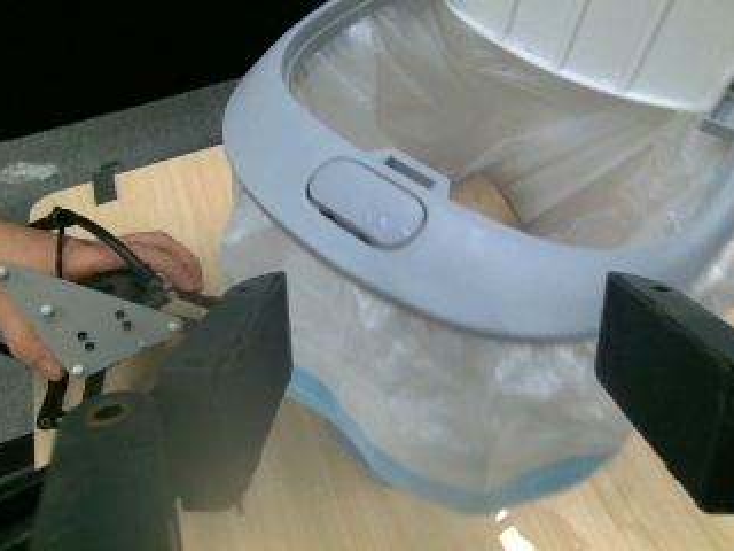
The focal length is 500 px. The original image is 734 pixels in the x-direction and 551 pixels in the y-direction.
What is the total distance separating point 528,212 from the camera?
338 mm

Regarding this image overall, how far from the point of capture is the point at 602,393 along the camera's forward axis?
0.474 ft

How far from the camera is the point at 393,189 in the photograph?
157 mm

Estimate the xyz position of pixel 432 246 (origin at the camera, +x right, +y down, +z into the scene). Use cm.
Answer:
(1.9, -0.8, 14.6)

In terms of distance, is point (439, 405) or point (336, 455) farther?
point (336, 455)

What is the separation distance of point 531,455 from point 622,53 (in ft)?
0.583

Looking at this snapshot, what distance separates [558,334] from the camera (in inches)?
5.28

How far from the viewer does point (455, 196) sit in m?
0.335

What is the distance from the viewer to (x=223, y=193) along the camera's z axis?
1.668 feet

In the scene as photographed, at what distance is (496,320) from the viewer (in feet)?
0.446

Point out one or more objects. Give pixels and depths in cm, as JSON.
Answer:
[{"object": "latch button", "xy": [365, 203], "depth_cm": 15.6}, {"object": "bag", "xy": [489, 127], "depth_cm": 32.2}]

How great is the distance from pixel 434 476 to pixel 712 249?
116mm

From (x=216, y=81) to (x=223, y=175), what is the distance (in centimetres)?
109.3

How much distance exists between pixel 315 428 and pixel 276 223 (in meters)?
0.243

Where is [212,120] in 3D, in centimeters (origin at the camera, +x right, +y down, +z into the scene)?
(-48.4, -48.7, 160.0)

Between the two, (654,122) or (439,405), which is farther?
(654,122)

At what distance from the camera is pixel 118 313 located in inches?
11.50

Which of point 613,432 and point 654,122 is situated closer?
point 613,432
